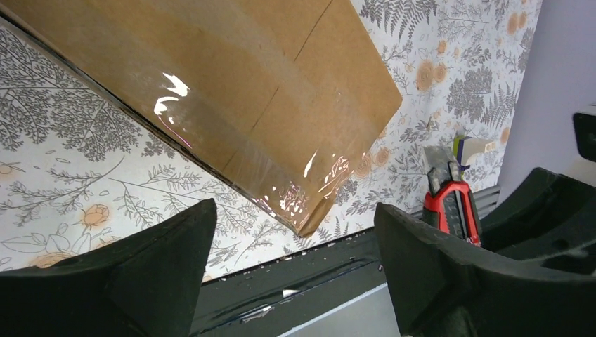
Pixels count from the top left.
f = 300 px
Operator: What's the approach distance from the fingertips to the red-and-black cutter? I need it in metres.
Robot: 0.020 m
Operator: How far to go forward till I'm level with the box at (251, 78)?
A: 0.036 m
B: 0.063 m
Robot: A
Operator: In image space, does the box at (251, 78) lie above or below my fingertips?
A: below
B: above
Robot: B
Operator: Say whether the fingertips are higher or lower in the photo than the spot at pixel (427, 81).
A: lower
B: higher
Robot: A
